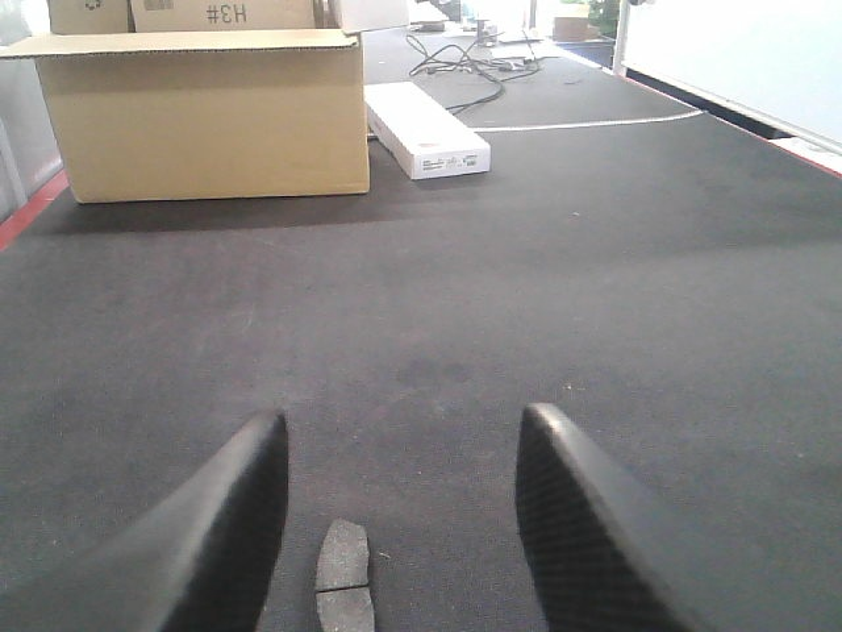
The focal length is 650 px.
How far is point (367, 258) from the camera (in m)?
0.820
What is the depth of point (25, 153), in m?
1.074
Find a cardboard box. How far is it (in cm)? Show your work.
Location: (241, 112)
Edges: (52, 119), (363, 111)
Size in the image = sqrt((363 - 52)^2 + (119 - 111)^2) = 311 px
Physical size ≈ 44.1 cm
Depth = focal length * physical size / size in the image = 650 * 44.1 / 311 = 92.2 cm
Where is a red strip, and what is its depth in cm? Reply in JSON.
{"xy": [24, 216], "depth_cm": 98.2}
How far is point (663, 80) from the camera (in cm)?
163.6
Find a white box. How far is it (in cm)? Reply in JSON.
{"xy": [430, 144], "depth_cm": 109.8}
